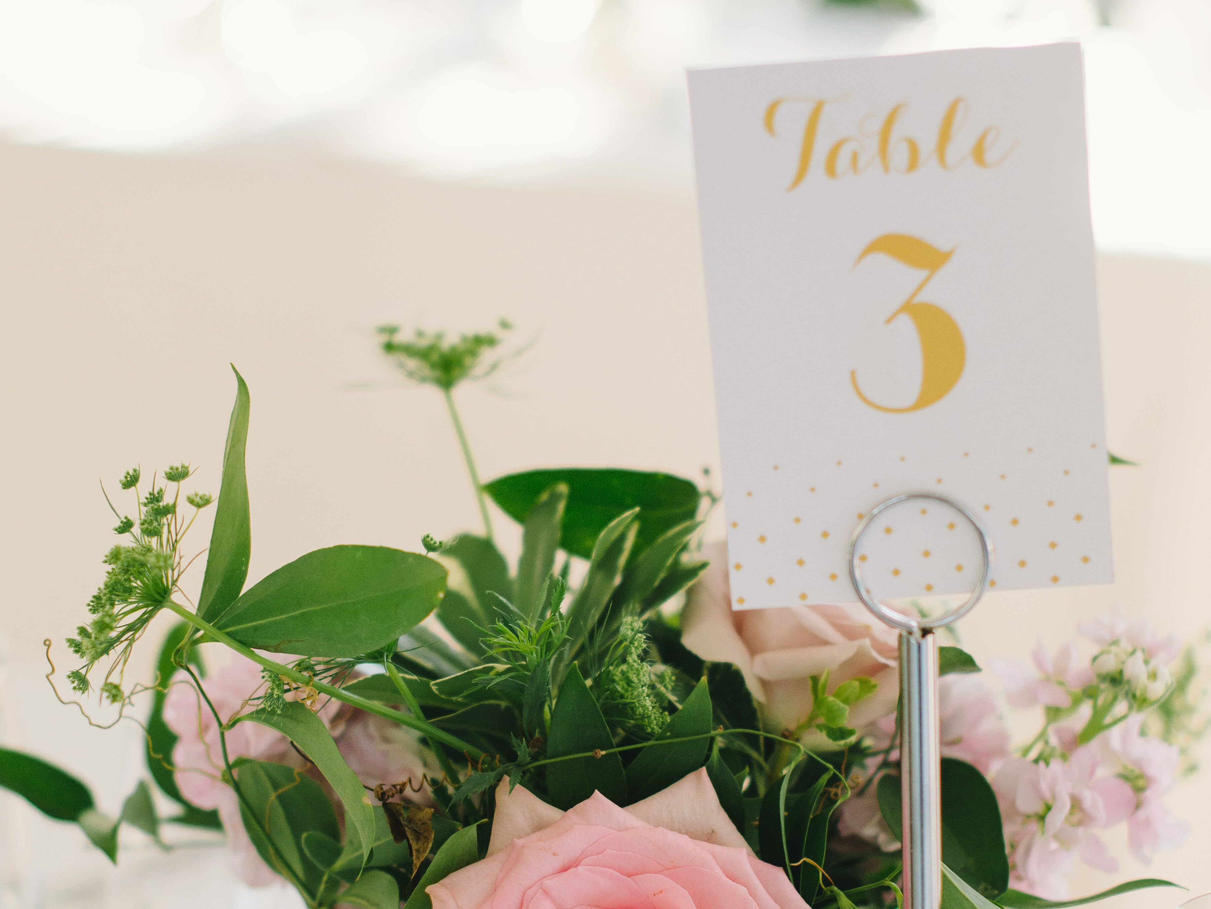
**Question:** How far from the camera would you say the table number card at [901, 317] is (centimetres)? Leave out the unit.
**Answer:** 81.1

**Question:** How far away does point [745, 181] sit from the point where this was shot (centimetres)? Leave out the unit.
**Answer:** 80.8

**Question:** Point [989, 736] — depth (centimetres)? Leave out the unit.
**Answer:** 90.5

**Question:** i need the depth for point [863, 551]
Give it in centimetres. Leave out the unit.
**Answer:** 81.3

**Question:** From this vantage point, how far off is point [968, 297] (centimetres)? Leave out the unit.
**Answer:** 81.0

